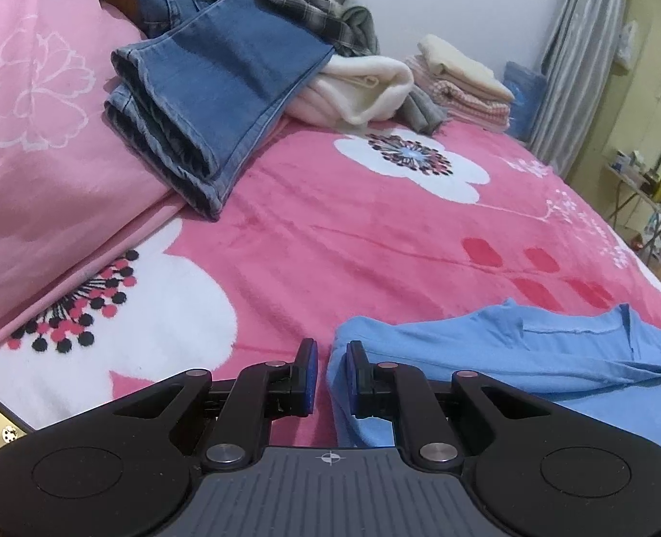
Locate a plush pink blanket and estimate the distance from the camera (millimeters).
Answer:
(355, 246), 273 millimeters

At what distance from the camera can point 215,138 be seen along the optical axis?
26.0 centimetres

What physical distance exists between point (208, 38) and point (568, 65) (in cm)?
178.8

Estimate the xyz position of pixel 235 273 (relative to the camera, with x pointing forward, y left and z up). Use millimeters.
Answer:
(222, 60, -3)

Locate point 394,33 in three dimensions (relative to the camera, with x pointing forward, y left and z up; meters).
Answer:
(1.416, -0.298, 1.097)

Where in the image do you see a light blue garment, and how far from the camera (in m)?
[524,371], 0.194 m

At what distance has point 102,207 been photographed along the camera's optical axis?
0.603ft

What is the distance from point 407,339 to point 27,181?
226mm

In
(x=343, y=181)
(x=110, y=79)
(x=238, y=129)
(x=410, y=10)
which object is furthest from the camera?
(x=410, y=10)

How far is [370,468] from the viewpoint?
5.7cm

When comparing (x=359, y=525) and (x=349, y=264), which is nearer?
(x=359, y=525)

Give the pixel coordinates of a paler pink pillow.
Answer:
(18, 115)

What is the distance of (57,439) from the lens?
52 mm

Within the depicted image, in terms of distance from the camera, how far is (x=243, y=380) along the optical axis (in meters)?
0.09

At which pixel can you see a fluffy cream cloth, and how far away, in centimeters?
[360,87], 44.4 centimeters

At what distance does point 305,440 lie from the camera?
0.15 metres

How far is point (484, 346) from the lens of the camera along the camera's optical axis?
8.15 inches

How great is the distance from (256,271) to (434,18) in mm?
1727

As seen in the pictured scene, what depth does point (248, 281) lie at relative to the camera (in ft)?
0.72

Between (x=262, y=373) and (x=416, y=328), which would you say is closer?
(x=262, y=373)

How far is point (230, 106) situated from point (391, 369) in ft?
0.92
